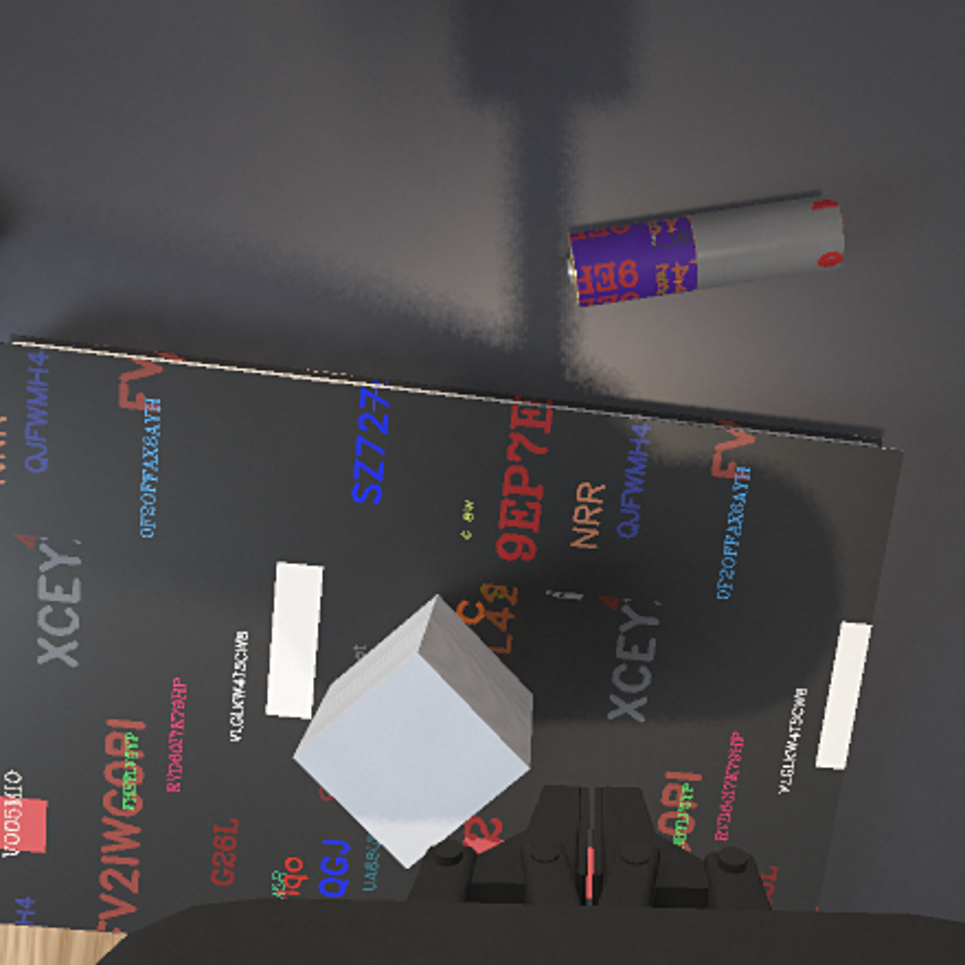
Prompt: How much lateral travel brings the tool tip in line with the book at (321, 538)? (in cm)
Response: Left 6.8 cm

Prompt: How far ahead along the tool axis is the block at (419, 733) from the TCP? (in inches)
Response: 1.3 in

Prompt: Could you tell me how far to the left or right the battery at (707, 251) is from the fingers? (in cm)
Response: Right 2.7 cm

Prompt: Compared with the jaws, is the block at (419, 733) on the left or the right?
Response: Left

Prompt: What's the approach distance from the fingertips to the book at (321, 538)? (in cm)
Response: 6.9 cm

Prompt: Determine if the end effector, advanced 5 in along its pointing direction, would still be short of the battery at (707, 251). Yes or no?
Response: No

